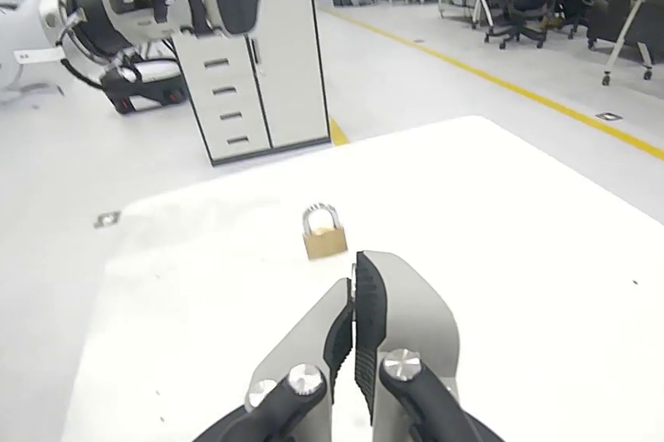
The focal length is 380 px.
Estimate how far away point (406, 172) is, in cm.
51.8
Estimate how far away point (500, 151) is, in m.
0.53
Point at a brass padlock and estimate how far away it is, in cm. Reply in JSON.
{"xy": [324, 242], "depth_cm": 39.8}
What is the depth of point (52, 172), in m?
2.50
